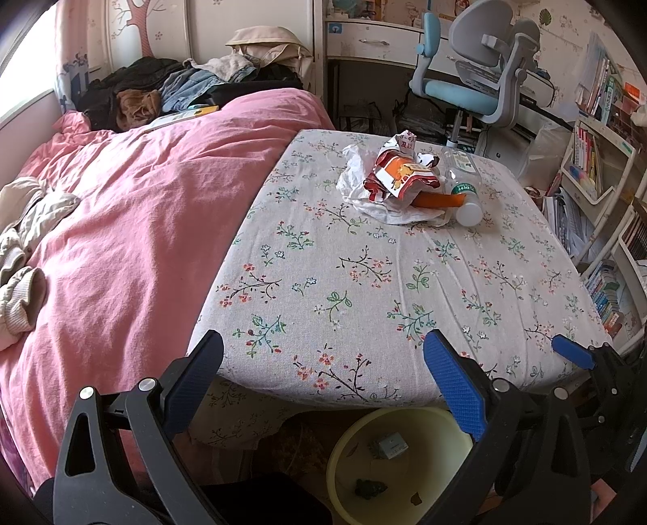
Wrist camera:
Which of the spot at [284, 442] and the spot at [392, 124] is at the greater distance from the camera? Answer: spot at [392, 124]
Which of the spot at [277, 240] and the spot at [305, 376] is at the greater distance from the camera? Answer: spot at [277, 240]
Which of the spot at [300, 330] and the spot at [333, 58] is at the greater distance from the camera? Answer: spot at [333, 58]
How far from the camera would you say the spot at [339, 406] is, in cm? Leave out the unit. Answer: 19.5
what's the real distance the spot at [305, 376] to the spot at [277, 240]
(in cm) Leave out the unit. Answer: 15.0
